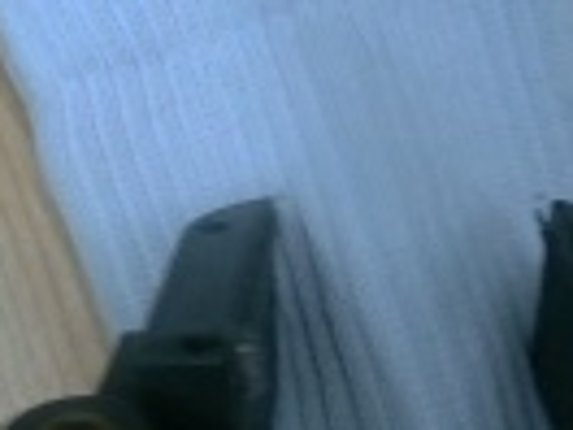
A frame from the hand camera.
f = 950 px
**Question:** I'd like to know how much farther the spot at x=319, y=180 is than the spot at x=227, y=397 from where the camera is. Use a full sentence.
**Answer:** From the viewpoint, the spot at x=319, y=180 is farther than the spot at x=227, y=397 by approximately 2.7cm.

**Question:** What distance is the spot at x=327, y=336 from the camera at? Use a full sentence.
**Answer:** Relative to the camera, the spot at x=327, y=336 sits at a depth of 9.5cm.

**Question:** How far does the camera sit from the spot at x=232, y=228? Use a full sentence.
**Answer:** The distance between the lens and the spot at x=232, y=228 is 9.2cm.

